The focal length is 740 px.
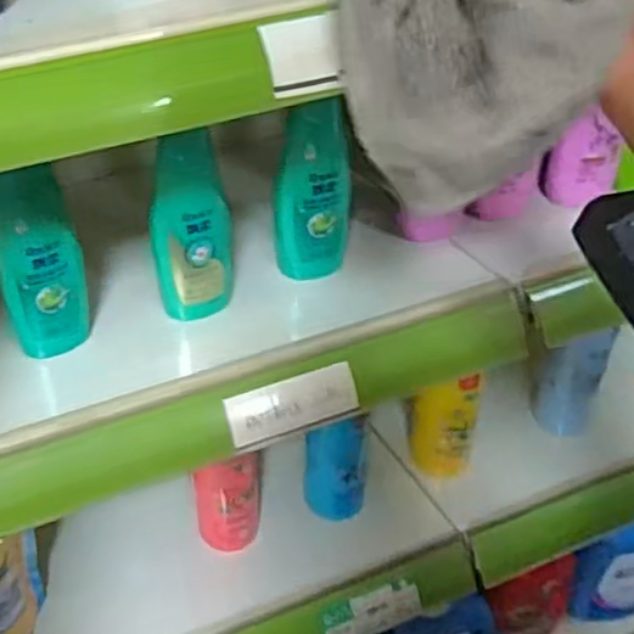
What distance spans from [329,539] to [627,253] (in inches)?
23.89

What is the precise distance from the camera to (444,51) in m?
0.294

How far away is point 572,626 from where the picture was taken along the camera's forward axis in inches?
43.59

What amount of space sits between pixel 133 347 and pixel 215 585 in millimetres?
354

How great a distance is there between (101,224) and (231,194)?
165mm

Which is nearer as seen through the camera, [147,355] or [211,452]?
[211,452]

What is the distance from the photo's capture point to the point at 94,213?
727mm

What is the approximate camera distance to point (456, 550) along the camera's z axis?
800 mm

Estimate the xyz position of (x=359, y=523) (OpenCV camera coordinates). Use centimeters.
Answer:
(3.2, 20.6, 83.9)

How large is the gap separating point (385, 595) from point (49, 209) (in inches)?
19.12

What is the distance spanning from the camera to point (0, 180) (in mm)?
434

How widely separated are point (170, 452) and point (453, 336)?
214mm

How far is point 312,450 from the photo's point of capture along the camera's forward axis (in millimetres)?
768

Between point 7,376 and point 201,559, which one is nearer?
point 7,376

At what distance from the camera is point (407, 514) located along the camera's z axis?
2.703 ft

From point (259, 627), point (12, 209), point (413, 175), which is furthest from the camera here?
point (259, 627)

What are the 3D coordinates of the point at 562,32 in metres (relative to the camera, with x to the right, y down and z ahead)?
(0.078, -0.095, 0.257)

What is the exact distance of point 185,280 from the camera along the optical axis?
541 millimetres

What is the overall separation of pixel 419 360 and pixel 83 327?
0.241m

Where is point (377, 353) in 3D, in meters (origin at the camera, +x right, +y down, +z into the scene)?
(0.037, 0.022, 0.558)

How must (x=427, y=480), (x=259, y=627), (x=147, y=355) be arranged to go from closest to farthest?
(x=147, y=355), (x=259, y=627), (x=427, y=480)

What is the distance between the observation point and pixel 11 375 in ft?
1.752

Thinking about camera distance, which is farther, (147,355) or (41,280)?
(147,355)
